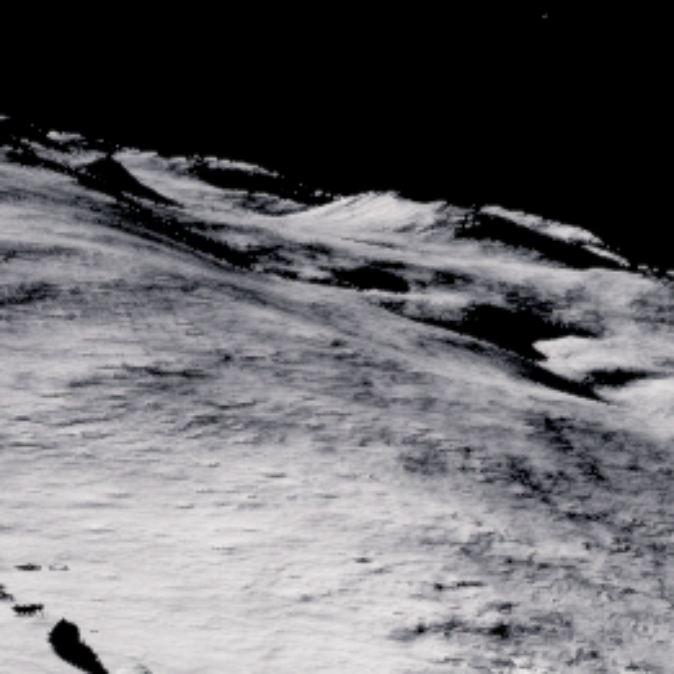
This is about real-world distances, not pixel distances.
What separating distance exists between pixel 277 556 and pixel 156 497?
7.22 metres

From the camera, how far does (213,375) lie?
5783 cm

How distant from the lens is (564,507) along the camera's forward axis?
49627mm

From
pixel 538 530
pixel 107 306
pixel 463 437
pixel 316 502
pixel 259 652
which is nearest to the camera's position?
pixel 259 652

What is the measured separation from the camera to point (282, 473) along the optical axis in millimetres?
40420

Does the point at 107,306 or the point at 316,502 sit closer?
the point at 316,502

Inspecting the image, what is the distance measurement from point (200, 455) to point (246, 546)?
13679mm

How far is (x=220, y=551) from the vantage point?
87.9 ft

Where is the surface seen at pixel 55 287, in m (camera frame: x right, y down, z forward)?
(-26.00, -4.35, 72.38)

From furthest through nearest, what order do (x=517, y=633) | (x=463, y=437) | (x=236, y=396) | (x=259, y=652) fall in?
(x=463, y=437)
(x=236, y=396)
(x=517, y=633)
(x=259, y=652)

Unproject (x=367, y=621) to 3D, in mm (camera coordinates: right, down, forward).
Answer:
(630, 7854, 23273)

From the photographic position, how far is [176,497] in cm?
3300

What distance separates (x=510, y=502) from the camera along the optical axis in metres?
47.0

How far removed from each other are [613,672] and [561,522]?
70.6 feet

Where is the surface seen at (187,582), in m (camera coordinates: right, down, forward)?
(-4.31, 7.00, 22.82)

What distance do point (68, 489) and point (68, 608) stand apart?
14.5 m

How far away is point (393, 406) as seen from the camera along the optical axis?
2426 inches

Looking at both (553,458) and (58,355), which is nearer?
(58,355)

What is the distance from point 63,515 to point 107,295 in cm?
4941

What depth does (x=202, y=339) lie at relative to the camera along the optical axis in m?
67.3

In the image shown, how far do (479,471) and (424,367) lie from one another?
30.3 metres

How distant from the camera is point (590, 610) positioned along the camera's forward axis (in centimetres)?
3086

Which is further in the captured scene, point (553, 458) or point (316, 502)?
point (553, 458)
